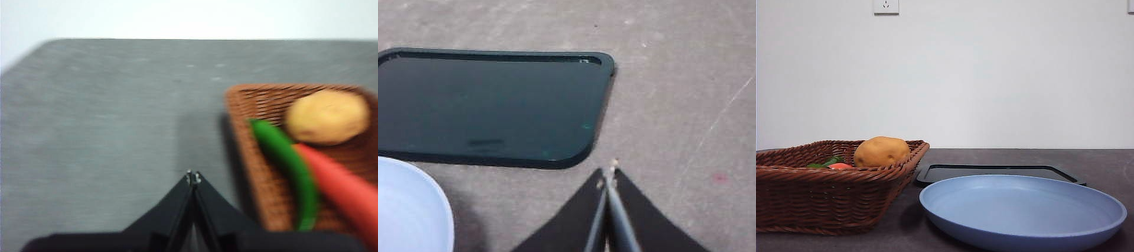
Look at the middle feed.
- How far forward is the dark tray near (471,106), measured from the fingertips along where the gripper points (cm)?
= 23.6
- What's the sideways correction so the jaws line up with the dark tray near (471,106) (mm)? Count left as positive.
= 120
